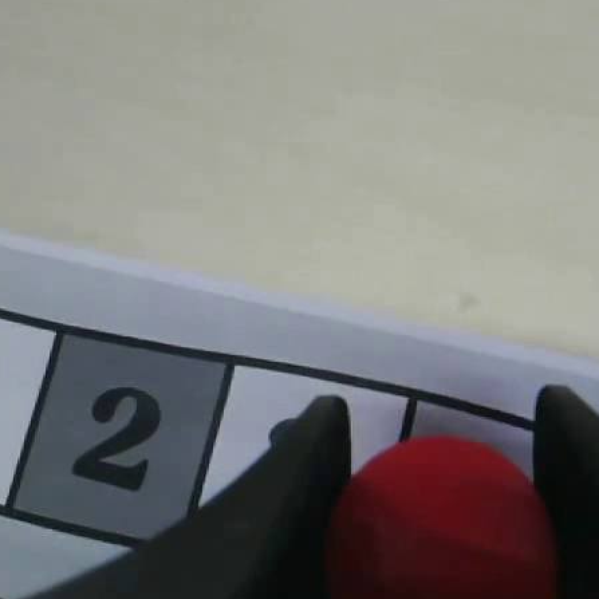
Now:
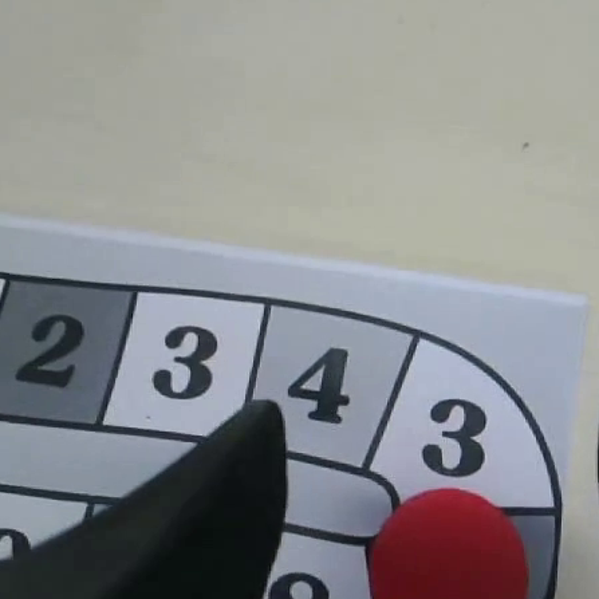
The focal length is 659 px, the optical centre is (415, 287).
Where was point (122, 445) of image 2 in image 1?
hidden
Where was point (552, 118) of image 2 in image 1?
out of view
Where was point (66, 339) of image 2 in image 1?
[137, 423]
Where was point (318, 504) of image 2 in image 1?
out of view
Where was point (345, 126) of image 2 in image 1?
[521, 123]
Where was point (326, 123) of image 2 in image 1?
[493, 118]
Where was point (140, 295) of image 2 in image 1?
[236, 369]
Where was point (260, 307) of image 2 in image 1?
[399, 398]
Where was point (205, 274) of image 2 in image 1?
[322, 342]
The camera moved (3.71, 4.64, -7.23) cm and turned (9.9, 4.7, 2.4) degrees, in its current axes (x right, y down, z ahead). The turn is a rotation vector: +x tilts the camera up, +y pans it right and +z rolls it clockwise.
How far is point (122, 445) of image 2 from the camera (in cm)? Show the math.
Match in image 1: hidden, so can't triangulate
Estimated depth ≈ 20.9 cm
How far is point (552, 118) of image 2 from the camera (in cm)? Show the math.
Match in image 1: out of view, so can't triangulate
Estimated depth ≈ 23.7 cm
